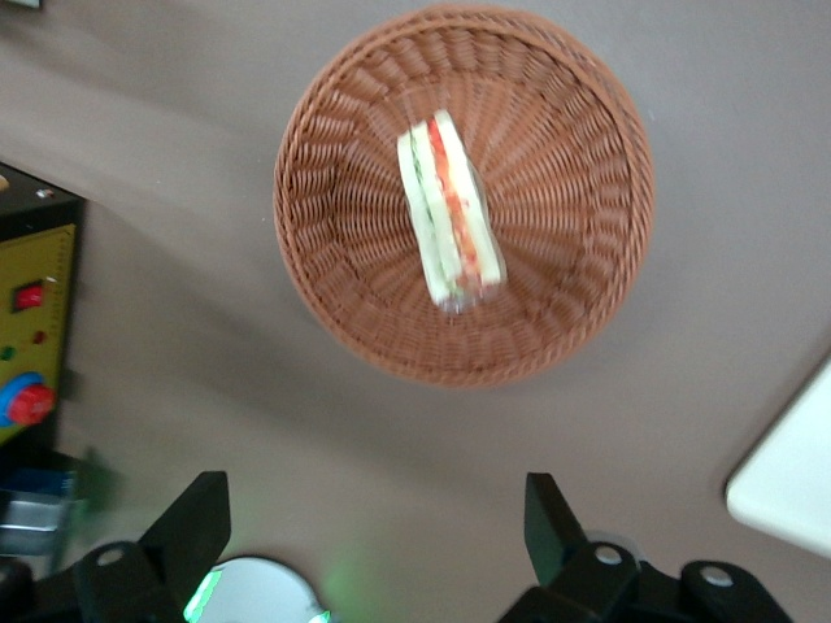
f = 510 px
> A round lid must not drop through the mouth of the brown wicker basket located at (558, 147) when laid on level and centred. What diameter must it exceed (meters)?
0.275
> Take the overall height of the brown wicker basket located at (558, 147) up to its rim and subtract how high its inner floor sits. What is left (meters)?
0.041
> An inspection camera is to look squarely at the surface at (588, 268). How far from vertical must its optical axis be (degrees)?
55
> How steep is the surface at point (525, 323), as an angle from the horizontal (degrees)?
47
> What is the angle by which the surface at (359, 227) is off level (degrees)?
4
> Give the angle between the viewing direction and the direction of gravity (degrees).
23
